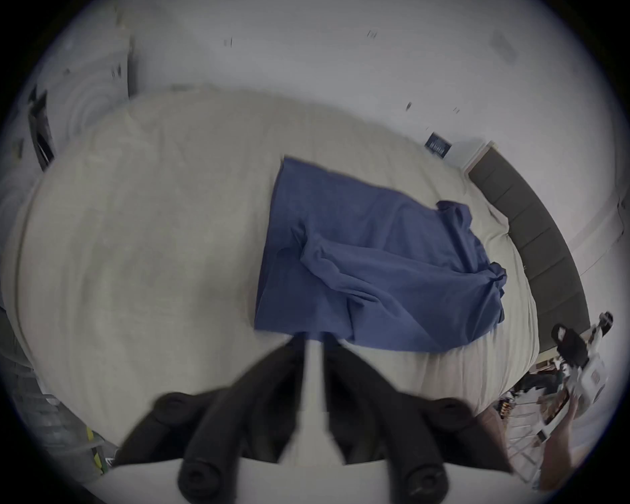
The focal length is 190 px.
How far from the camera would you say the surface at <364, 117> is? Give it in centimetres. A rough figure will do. 81
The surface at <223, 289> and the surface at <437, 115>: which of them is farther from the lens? surface at <437, 115>
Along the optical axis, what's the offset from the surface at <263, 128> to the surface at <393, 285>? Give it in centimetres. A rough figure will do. -13
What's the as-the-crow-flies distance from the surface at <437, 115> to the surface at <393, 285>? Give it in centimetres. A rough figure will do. 110
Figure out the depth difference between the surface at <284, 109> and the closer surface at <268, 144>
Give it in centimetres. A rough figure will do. 16
